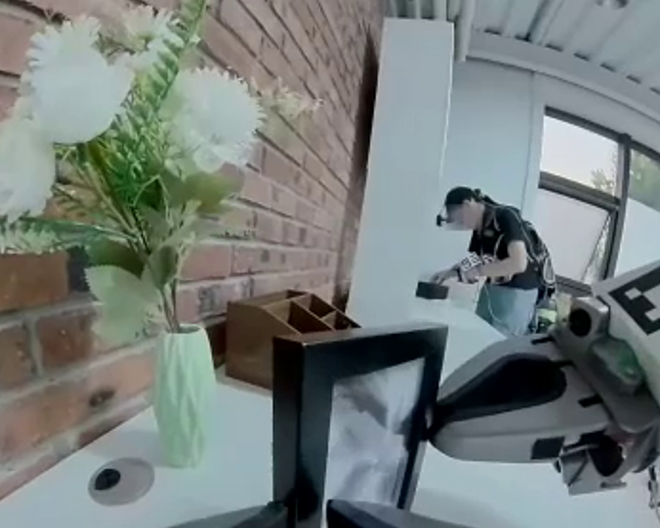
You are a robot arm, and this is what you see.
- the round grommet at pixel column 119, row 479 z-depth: 155 millimetres.
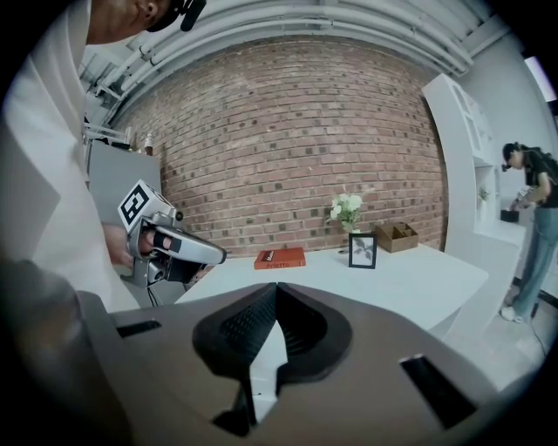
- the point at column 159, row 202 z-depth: 164 millimetres.
